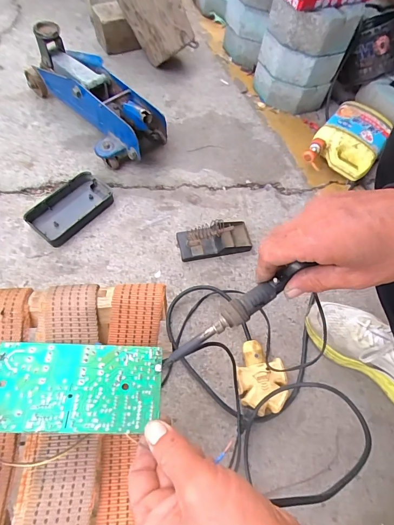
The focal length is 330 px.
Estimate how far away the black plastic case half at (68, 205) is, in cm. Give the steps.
Edge pixels: (38, 234), (102, 182)
Physical size ≈ 17.1 cm
Apparent size = √((102 - 38)² + (234 - 182)²) = 82 px
Distance = focal length × physical size / apparent size = 330 × 17.1 / 82 = 68.8 cm
